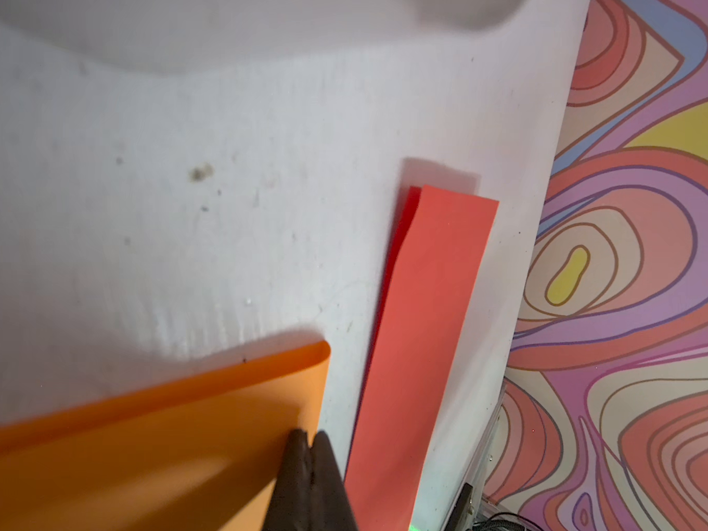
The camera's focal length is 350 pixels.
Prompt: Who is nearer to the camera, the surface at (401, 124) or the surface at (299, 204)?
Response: the surface at (299, 204)

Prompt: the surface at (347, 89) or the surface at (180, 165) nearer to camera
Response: the surface at (180, 165)

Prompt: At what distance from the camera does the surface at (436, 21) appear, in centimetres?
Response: 11.3 cm

